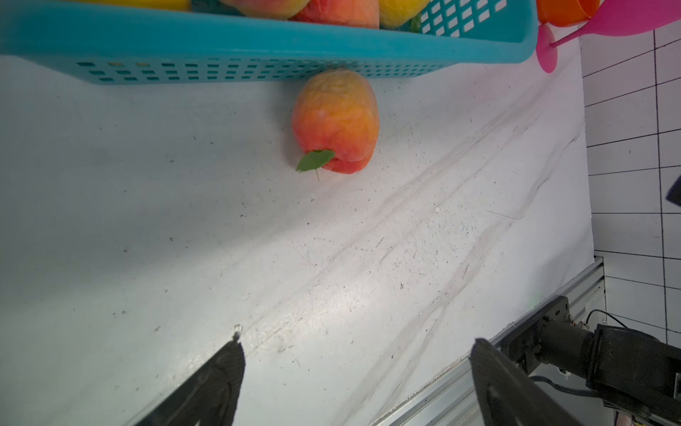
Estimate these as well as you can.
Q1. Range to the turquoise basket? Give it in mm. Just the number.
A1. 71

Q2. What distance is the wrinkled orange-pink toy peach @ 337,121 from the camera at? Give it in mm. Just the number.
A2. 154

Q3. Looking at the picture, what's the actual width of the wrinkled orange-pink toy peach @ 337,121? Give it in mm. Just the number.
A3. 59

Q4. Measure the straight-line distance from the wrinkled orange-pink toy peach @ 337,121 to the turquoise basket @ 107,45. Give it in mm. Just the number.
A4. 105

